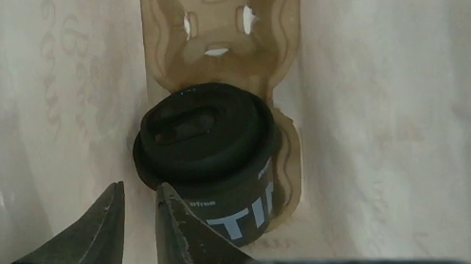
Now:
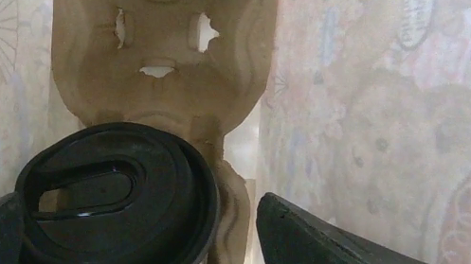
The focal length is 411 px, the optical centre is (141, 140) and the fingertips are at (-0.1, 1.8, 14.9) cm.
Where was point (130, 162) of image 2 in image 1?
[213, 105]
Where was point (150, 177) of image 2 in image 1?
[227, 112]
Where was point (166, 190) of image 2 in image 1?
[241, 123]
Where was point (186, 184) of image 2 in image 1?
[252, 116]
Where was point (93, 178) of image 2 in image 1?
[189, 119]
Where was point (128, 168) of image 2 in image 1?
[212, 110]
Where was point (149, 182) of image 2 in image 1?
[227, 115]
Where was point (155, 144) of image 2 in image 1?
[228, 92]
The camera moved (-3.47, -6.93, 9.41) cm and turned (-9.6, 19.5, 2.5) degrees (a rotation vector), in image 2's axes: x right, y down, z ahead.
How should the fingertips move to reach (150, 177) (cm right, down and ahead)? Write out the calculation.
In image 1: (227, 112)
Lens distortion: small
With the camera's turn undone = (227, 112) rotated by (9.6, -19.5, -2.5) degrees = (83, 41)
Shift in y = 41 − 177 = -136 px
Pixels from centre = 41 − 140 = -99 px
Depth = (focal length × move down − pixels from centre × move ahead) / shift = (411 × (-6.93) − (-99) × 9.41) / (-136) = (-2848.23 − (-931.59)) / (-136) = -1916.64 / (-136) = 14.1 cm
Right of the camera = (x − centre x) × depth / focal length = (150 − 141) × 14.1 / 411 = 0.3 cm
Down from the camera = (y − centre y) × depth / focal length = (177 − 140) × 14.1 / 411 = 1.3 cm
Offset = (right, down, depth) − fingertips = (0.3, 1.3, 14.1) − (-0.1, 1.8, 14.9) = (0.4, -0.5, -0.8) cm
Between the fingers? yes
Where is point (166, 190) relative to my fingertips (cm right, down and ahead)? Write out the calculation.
In image 1: (241, 123)
Lens distortion: small
With the camera's turn undone = (241, 123) rotated by (9.6, -19.5, -2.5) degrees = (97, 52)
Shift in y = 52 − 190 = -138 px
Pixels from centre = 52 − 140 = -88 px
Depth = (focal length × move down − pixels from centre × move ahead) / shift = (411 × (-6.93) − (-88) × 9.41) / (-138) = (-2848.23 − (-828.08)) / (-138) = -2020.15 / (-138) = 14.6 cm
Right of the camera = (x − centre x) × depth / focal length = (166 − 141) × 14.6 / 411 = 0.9 cm
Down from the camera = (y − centre y) × depth / focal length = (190 − 140) × 14.6 / 411 = 1.8 cm
Offset = (right, down, depth) − fingertips = (0.9, 1.8, 14.6) − (-0.1, 1.8, 14.9) = (1.0, 0.0, -0.3) cm
Between the fingers? yes
